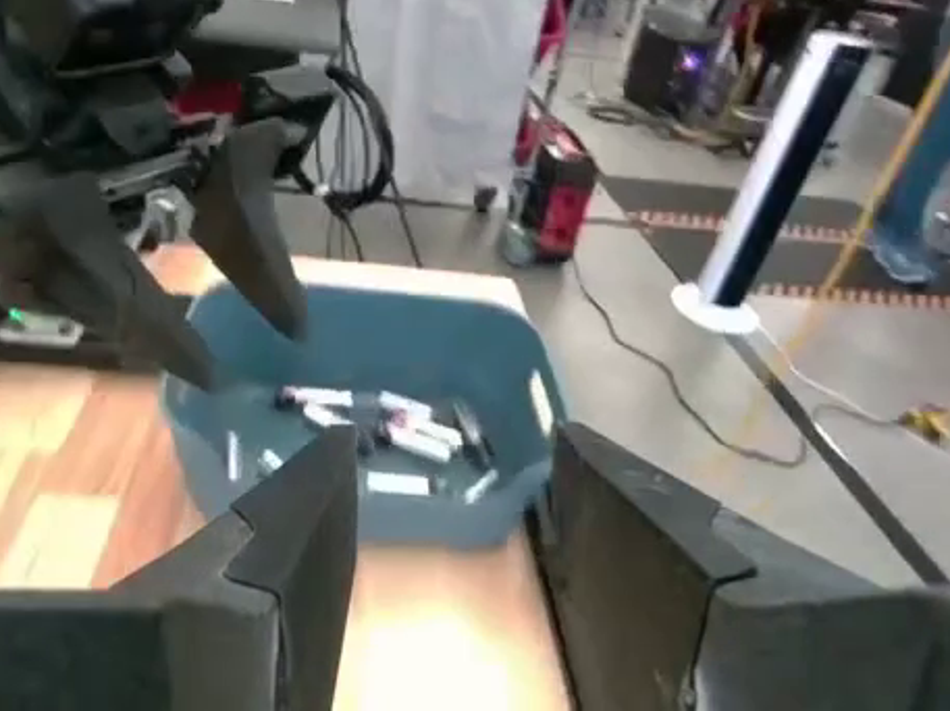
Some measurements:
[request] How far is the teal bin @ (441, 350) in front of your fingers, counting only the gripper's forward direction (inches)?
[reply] 12.3 inches along the approach axis.
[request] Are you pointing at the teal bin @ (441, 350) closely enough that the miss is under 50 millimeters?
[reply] no
